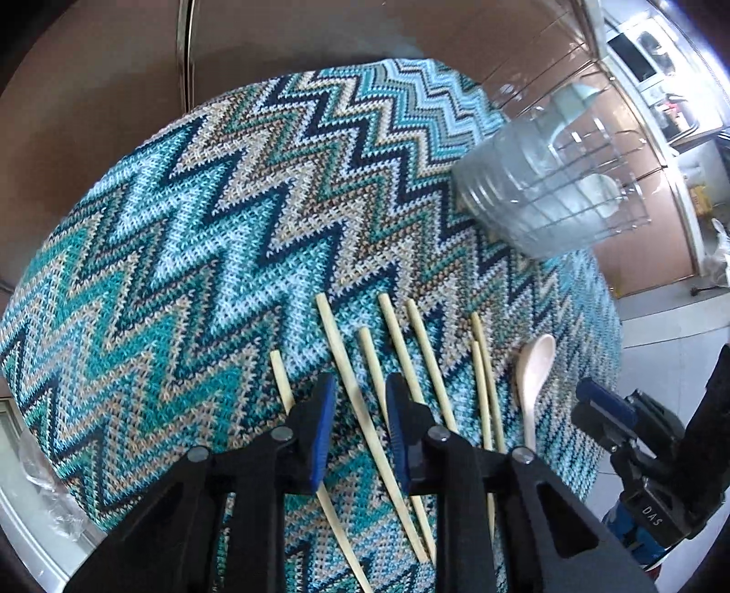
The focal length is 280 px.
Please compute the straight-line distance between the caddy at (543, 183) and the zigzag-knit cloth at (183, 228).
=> Approx. 8.6 in
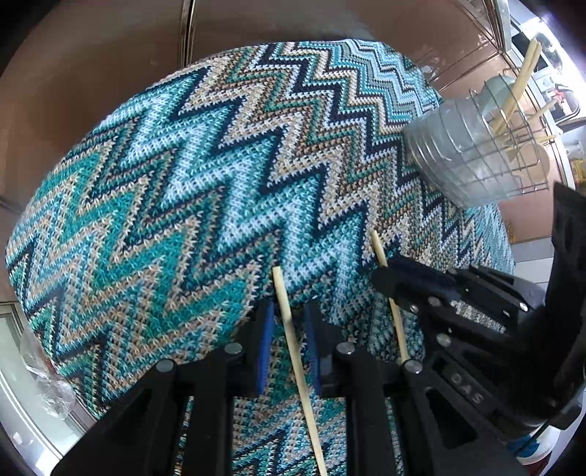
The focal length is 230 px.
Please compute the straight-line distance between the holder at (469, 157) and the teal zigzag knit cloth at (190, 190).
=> Approx. 8.7 in
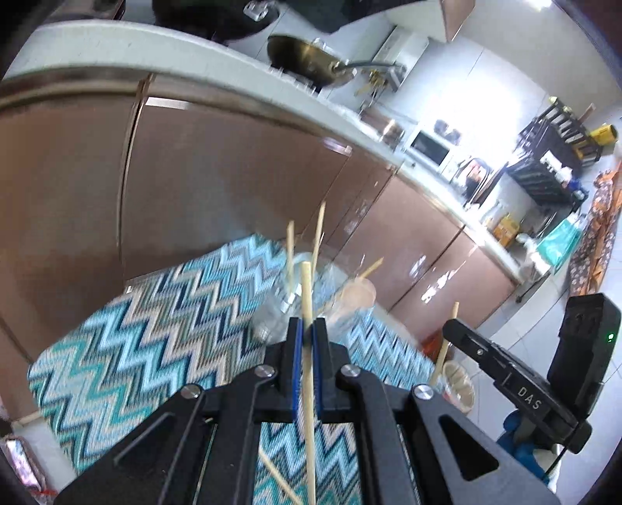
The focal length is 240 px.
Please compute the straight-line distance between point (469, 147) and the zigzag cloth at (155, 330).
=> Approx. 74.0 in
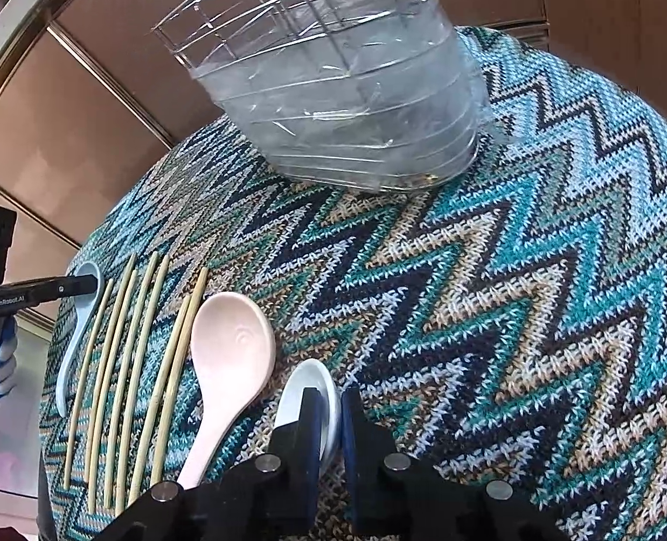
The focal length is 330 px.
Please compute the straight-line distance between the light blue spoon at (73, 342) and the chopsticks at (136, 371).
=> Approx. 5.4 in
